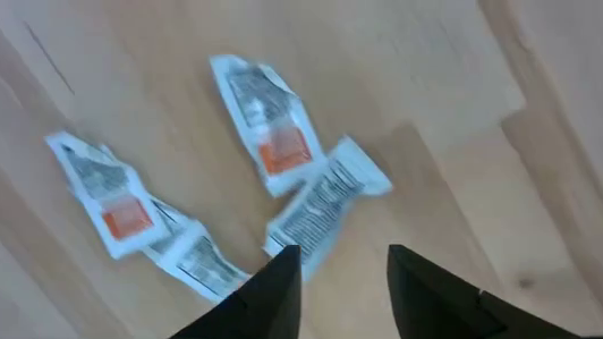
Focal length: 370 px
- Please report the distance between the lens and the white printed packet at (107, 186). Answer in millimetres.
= 168
